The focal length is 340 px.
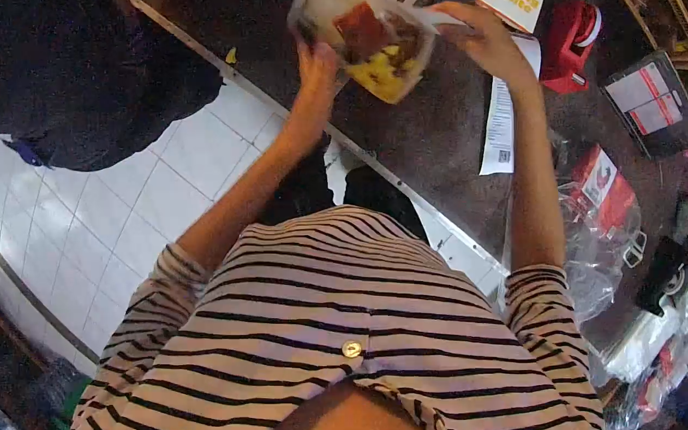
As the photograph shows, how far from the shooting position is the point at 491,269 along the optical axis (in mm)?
567

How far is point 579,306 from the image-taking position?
1.621ft

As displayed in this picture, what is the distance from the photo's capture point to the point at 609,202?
47.5 centimetres

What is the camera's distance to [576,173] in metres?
0.466

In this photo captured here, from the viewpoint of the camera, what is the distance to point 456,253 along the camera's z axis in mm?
558

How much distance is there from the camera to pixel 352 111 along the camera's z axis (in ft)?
1.547

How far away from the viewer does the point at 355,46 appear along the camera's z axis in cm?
40.7

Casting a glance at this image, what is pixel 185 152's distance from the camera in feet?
4.133

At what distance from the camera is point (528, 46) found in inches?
16.45

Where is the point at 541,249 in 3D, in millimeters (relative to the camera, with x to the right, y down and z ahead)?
(220, 44, 329)

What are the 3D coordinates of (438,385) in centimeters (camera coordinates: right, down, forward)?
(5.5, 10.1, 17.4)

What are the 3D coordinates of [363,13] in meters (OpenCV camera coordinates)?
(0.028, -0.269, 0.393)
